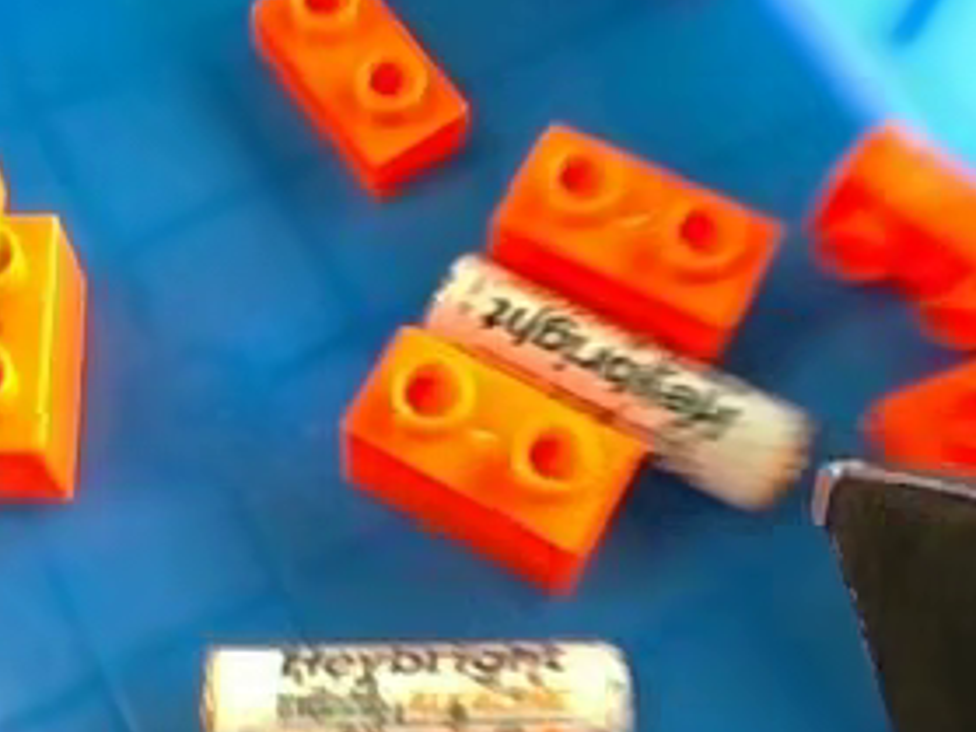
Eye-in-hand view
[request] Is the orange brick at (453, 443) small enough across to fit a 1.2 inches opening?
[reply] yes
